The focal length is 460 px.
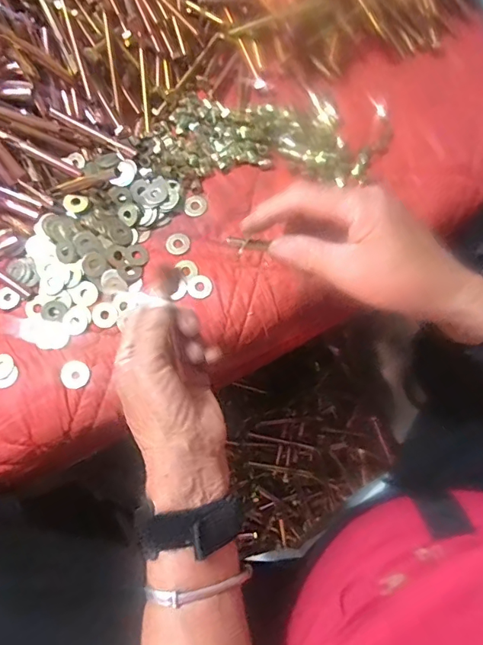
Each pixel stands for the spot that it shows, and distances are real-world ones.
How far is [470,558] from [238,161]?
375 millimetres

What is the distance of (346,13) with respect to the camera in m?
0.480

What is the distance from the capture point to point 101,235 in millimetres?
421

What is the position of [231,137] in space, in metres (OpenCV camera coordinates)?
(-0.010, -0.182, 0.457)

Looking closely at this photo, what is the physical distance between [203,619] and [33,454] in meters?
0.198

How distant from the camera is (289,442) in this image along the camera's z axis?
705 millimetres

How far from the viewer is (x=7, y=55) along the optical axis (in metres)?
0.416

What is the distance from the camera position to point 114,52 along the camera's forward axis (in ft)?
1.474

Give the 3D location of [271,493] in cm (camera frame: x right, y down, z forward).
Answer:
(4.5, 25.8, 70.1)

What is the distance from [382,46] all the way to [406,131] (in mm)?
108

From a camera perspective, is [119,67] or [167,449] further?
[119,67]

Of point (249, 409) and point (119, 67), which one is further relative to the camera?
point (249, 409)

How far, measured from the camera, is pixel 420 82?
482mm

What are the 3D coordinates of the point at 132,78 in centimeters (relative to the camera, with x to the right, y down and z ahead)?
(-10.8, -24.2, 46.1)

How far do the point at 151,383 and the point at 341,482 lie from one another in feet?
1.737

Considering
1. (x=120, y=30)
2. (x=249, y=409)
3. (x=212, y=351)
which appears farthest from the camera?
(x=249, y=409)

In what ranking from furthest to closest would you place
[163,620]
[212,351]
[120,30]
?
1. [120,30]
2. [212,351]
3. [163,620]

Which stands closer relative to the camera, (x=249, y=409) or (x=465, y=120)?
(x=465, y=120)

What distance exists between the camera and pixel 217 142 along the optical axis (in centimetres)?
45.6

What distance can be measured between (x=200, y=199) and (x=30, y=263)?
0.167 m

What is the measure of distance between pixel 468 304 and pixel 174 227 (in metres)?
0.267

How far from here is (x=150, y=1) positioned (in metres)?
0.451

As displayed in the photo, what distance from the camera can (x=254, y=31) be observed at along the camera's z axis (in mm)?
484
